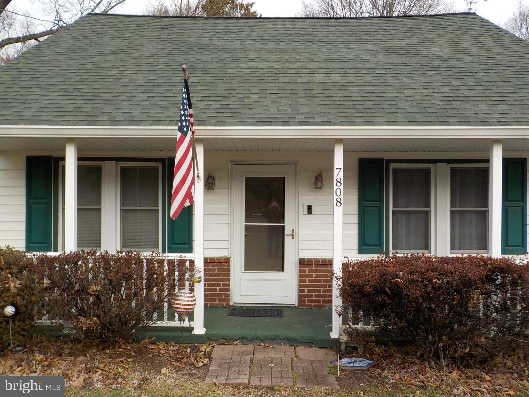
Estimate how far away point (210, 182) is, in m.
6.555
